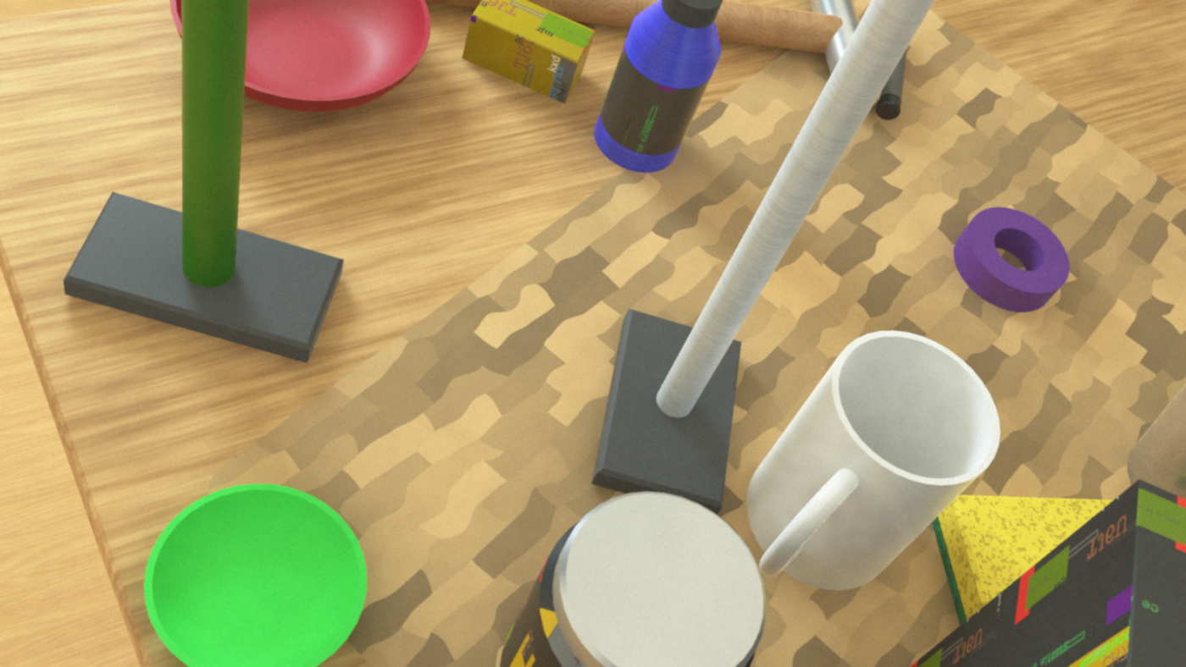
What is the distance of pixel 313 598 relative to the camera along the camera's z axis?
54.0 cm

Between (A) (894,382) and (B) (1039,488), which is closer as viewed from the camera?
(A) (894,382)

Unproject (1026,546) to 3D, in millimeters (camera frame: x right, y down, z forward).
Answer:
(210, 103, 623)

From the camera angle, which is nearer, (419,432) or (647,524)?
(647,524)

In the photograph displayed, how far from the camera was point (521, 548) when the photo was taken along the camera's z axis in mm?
583

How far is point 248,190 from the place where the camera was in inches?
26.01

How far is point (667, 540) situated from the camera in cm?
48.4

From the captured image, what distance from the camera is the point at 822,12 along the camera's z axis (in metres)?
0.840

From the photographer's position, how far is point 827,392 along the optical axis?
0.549m

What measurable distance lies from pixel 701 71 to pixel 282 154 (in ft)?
0.742

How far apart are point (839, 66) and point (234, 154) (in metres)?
0.253

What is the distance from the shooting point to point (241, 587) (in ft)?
1.757

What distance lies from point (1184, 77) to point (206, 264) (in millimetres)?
717

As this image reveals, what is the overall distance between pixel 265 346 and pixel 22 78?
208 millimetres

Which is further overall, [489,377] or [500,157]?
[500,157]

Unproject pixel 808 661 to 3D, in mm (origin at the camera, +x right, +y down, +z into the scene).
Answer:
(99, 150, 587)

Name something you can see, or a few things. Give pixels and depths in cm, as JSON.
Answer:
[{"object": "box", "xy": [529, 46], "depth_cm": 73.2}, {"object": "bowl", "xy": [329, 50], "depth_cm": 72.7}]

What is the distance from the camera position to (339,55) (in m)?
0.727
